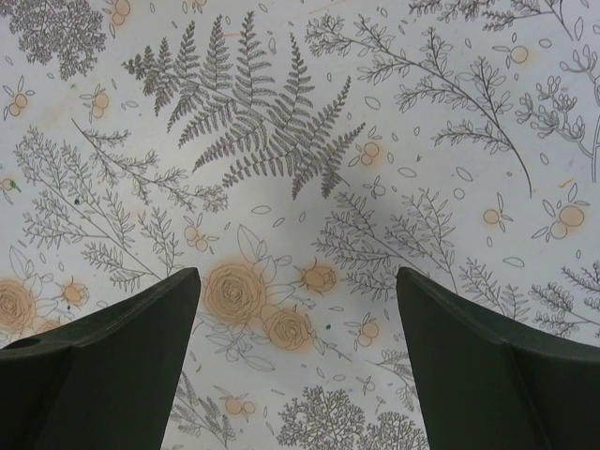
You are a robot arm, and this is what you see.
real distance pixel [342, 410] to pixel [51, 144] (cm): 26.3
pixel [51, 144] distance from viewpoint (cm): 24.9
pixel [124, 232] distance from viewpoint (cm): 24.6
